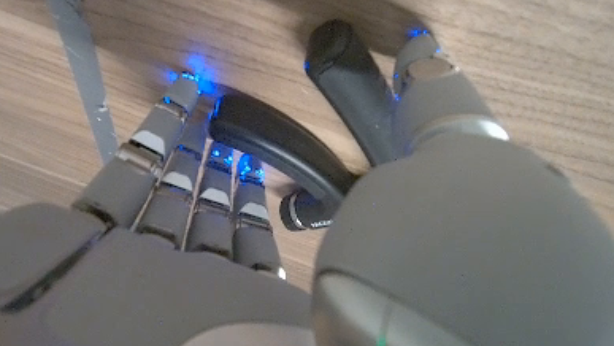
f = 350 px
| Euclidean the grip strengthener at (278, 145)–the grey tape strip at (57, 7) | 0.121 m. |
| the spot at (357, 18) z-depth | 0.135 m. |
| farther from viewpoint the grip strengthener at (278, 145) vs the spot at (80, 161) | The spot at (80, 161). |
